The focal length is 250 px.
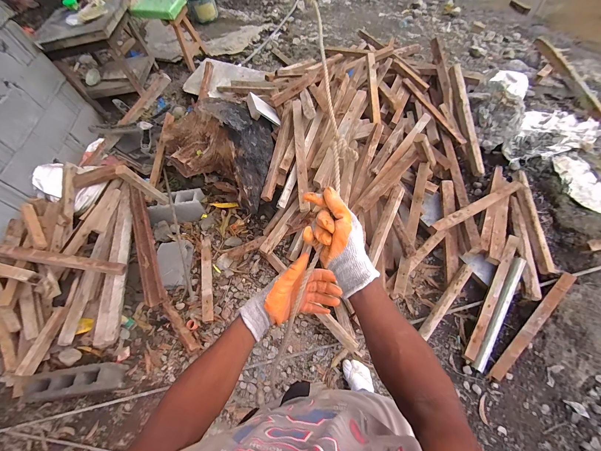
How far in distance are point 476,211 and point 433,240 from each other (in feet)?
0.804

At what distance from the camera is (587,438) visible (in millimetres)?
938

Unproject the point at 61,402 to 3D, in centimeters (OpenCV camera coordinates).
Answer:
(-117.6, 86.9, 124.9)

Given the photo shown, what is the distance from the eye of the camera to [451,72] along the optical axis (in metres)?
1.693

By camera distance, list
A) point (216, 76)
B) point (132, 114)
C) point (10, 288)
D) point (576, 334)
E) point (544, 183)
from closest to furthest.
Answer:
point (576, 334), point (10, 288), point (544, 183), point (132, 114), point (216, 76)

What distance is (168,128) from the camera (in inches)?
59.72

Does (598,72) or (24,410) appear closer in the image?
(24,410)

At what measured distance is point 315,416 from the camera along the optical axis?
36.0 cm

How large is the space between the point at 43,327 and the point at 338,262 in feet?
5.517

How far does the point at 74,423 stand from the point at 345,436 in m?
1.658

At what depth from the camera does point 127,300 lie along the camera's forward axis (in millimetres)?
1468

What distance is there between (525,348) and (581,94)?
163.1 centimetres

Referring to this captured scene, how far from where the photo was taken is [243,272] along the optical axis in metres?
1.501

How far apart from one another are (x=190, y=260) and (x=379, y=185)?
1207 millimetres

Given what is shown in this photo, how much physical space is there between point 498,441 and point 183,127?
2097 mm

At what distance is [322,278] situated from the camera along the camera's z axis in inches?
20.28

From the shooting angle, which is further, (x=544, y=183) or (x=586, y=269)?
(x=544, y=183)

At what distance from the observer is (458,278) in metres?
1.230

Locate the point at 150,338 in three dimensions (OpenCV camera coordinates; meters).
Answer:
(-0.819, 0.619, 1.387)

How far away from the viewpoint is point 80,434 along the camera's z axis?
122.5 centimetres

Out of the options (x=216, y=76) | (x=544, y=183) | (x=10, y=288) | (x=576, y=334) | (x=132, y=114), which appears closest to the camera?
(x=576, y=334)

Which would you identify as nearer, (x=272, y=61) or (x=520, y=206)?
(x=520, y=206)

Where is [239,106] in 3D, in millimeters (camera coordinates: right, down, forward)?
(-375, -730, 1564)
